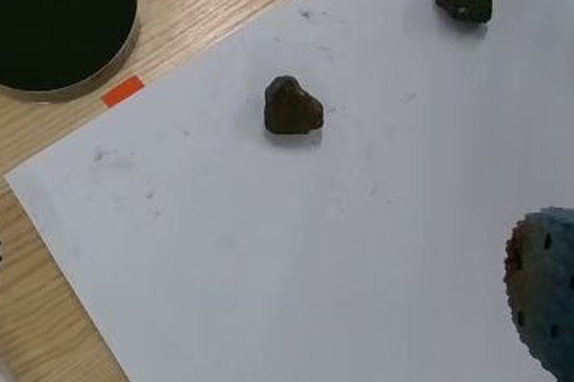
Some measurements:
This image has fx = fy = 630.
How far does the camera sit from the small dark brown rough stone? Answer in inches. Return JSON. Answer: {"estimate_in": 10.8}
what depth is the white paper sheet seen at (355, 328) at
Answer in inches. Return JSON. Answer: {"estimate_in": 10.5}
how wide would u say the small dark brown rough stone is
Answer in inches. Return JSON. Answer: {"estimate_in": 1.0}
